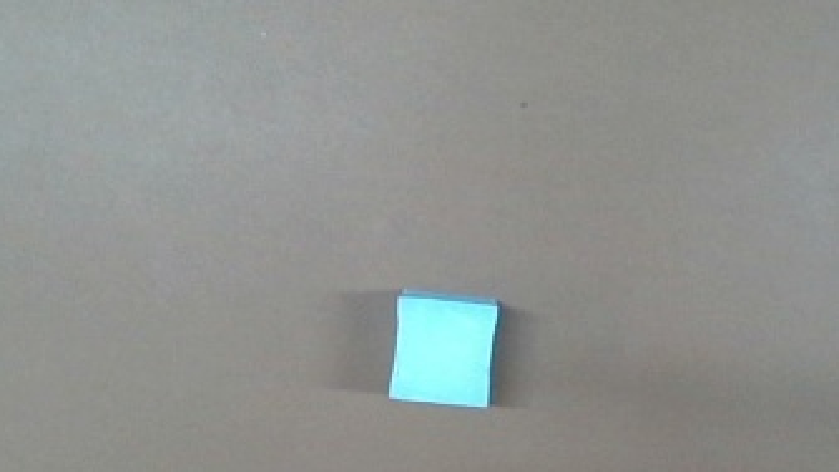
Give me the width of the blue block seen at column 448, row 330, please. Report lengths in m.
To grasp the blue block seen at column 448, row 330, the gripper must open about 0.055 m.
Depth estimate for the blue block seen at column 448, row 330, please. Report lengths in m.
The camera is separated from the blue block seen at column 448, row 330 by 0.578 m.
